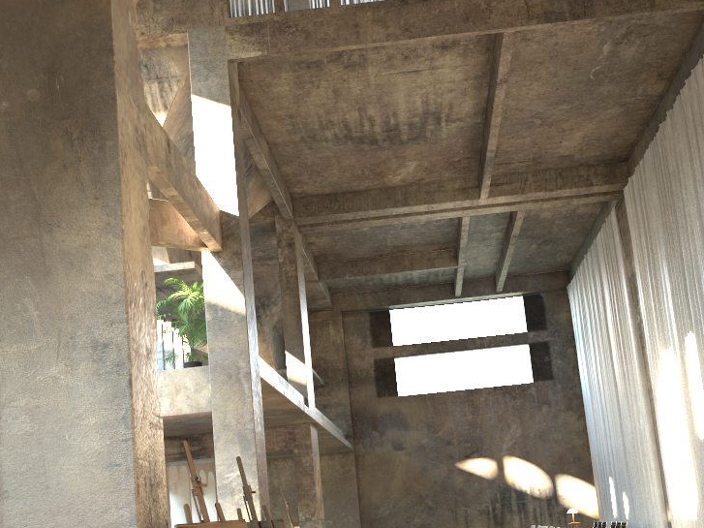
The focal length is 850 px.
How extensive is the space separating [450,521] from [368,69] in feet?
56.2

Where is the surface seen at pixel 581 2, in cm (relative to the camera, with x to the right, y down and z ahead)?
(359, -404, 1382)

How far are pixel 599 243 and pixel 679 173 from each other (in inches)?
285

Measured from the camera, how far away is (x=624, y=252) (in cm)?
2120

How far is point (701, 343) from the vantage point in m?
15.6

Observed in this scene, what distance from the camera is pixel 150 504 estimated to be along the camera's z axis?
18.6ft

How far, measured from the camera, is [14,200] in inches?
241

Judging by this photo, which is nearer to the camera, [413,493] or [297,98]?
[297,98]

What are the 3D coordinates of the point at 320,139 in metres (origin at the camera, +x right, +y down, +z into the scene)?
(-0.65, -2.55, 18.31)

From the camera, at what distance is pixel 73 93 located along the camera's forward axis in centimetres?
630

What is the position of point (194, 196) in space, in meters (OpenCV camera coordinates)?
(-2.11, -0.88, 11.83)

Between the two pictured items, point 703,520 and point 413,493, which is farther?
point 413,493

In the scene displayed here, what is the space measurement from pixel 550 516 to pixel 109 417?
24403mm

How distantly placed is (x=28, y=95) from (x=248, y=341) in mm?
6873

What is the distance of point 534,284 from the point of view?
29.4 metres

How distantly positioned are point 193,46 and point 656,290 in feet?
35.0

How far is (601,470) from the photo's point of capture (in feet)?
83.4

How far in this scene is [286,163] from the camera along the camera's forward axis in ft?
63.4

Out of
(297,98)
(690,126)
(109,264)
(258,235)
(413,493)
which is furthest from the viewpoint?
(413,493)

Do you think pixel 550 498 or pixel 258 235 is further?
pixel 550 498

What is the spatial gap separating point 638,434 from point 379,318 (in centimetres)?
1153

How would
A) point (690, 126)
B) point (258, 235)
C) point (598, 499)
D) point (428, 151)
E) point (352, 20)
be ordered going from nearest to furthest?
point (352, 20) → point (690, 126) → point (428, 151) → point (258, 235) → point (598, 499)

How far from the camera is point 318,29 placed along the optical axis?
14101 mm
